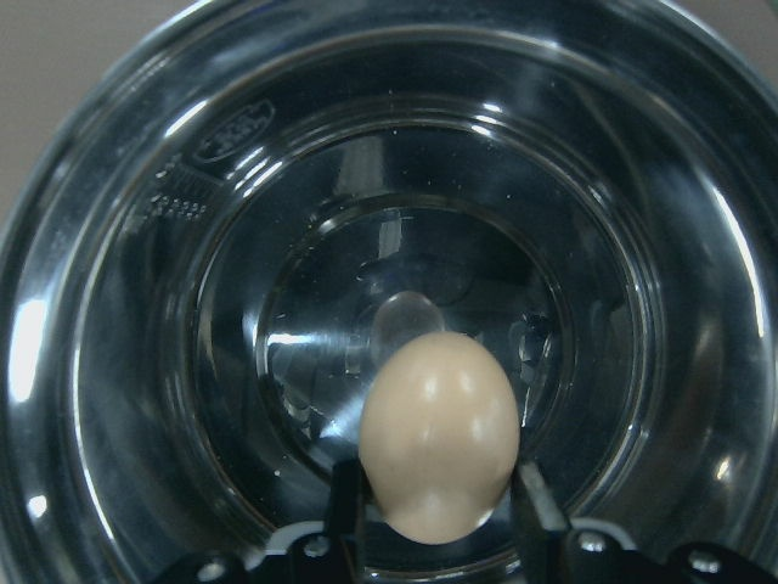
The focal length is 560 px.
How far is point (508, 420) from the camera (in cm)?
14.8
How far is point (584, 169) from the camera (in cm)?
20.7
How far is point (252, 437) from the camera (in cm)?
23.5
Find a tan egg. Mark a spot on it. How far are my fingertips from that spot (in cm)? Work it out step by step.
Where the fingertips would meet: at (436, 496), depth ≈ 16.0 cm
Tan egg: at (439, 431), depth ≈ 13.6 cm
Ahead = object depth − fingertip depth = 13.6 − 16.0 = -2.4 cm
Right of the fingertips ≈ -0.1 cm
Down from the fingertips ≈ -2.4 cm
Distance = √(ahead² + right² + down²) = √((-2.4)² + (-0.1)² + (-2.4)²) = 3.4 cm
